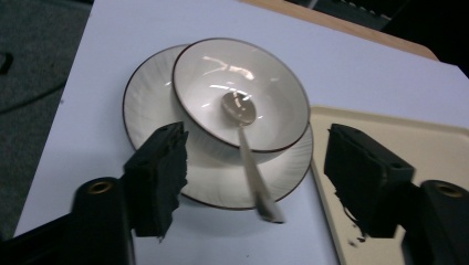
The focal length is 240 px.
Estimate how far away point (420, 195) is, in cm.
6.4
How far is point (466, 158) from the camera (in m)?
0.382
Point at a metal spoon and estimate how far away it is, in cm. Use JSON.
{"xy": [237, 104], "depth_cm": 22.7}
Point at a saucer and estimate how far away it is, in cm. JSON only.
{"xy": [217, 188], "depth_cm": 19.0}
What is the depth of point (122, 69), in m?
0.247
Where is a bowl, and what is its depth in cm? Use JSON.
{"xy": [221, 65], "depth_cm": 22.0}
